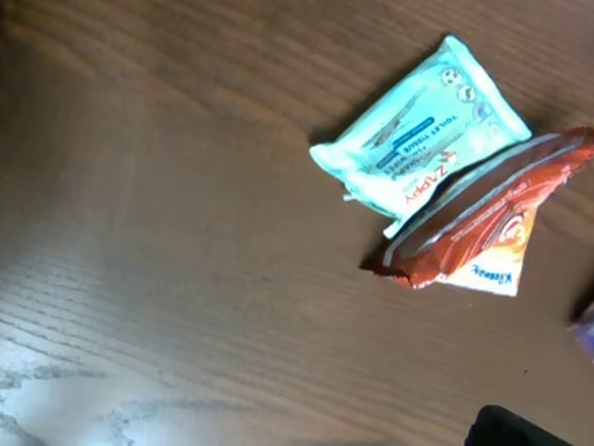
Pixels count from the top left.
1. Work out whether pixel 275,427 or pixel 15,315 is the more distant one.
Pixel 275,427
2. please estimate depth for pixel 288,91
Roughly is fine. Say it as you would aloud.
Three hundred fifty-nine millimetres
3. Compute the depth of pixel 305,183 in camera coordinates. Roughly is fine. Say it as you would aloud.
Three hundred sixty-seven millimetres
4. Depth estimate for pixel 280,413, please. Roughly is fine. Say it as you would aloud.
Three hundred seventy-five millimetres
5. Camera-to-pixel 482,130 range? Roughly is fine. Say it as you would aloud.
Three hundred sixty-nine millimetres
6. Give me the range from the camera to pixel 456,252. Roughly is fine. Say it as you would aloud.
Three hundred fifty-two millimetres
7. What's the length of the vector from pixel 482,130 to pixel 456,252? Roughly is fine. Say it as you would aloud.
Eighty-two millimetres
